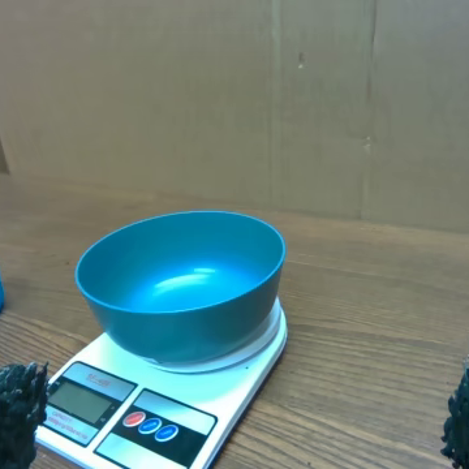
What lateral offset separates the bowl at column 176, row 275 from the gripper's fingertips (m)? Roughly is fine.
0.08 m left.
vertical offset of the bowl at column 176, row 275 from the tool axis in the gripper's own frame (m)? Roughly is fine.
0.14 m down.
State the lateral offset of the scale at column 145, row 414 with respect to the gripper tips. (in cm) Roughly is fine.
8 cm left.
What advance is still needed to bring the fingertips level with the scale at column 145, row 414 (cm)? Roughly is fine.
Around 15 cm.
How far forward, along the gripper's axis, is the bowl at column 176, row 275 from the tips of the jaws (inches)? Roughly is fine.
Around 11 in.
